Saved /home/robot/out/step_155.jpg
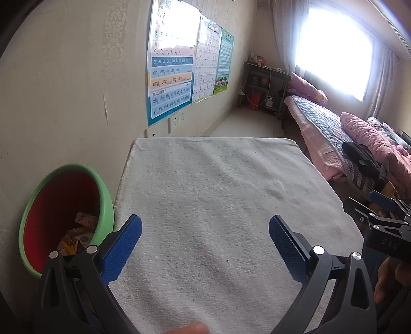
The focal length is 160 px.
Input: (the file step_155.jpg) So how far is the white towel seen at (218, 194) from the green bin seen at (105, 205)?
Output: ~20.5cm
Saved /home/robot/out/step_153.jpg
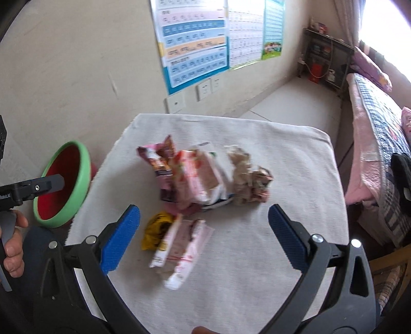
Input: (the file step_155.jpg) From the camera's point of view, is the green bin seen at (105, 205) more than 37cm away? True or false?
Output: False.
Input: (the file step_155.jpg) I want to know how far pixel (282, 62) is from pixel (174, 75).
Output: Around 221.8cm.
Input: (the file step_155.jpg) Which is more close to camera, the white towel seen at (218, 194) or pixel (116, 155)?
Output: Pretty sure it's the white towel seen at (218, 194).
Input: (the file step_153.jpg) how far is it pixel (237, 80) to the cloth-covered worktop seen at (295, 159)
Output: Estimated: 75.6cm.
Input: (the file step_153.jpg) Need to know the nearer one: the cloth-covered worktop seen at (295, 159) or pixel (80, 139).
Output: The cloth-covered worktop seen at (295, 159) sits closer.
